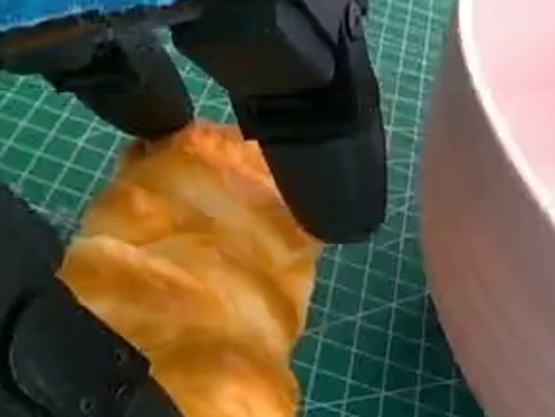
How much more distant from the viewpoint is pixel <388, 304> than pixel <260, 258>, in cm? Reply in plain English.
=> That's about 6.4 cm.
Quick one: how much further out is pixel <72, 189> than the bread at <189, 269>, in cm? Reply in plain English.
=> Something like 6.7 cm.
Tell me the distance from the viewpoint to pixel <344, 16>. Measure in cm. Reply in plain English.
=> Roughly 13.6 cm from the viewpoint.
